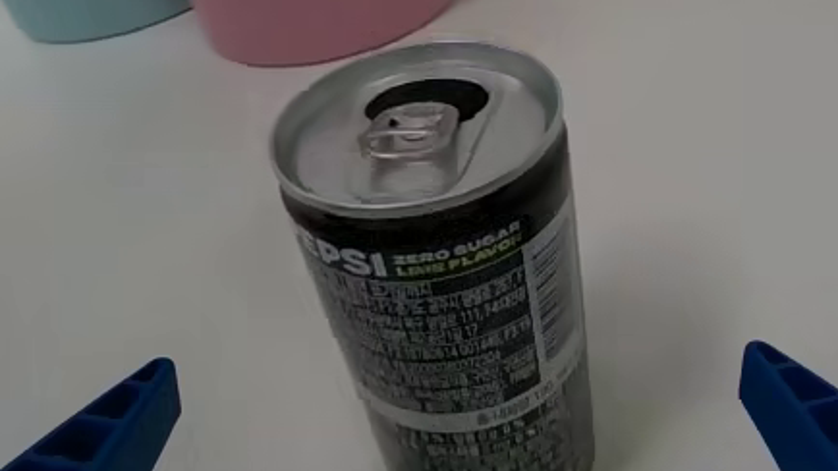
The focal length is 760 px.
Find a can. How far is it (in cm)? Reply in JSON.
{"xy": [439, 286], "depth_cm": 12.4}
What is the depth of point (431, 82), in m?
0.149
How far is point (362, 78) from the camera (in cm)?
15.4
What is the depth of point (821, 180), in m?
0.254
